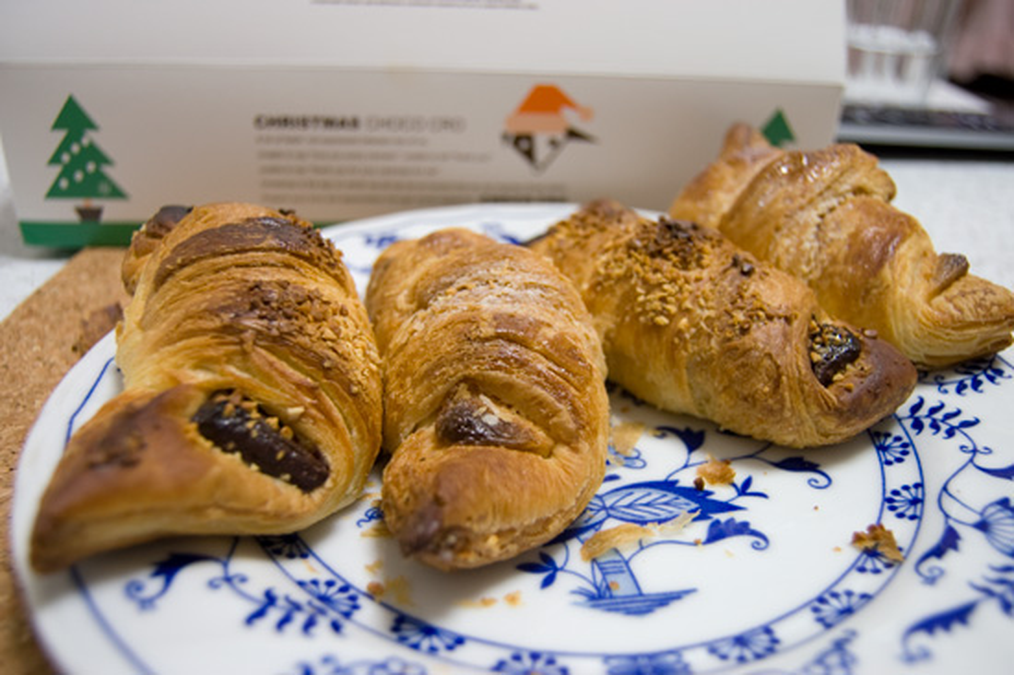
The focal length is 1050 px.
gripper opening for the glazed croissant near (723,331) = 5 cm
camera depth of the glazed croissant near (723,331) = 29 cm
